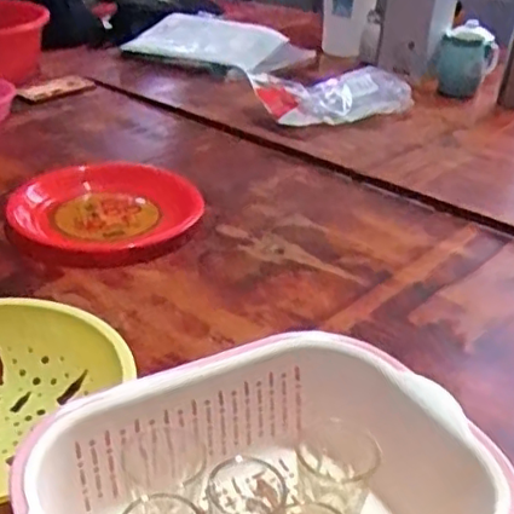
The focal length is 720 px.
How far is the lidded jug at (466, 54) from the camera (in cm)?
148.6
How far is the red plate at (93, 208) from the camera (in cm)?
102.8
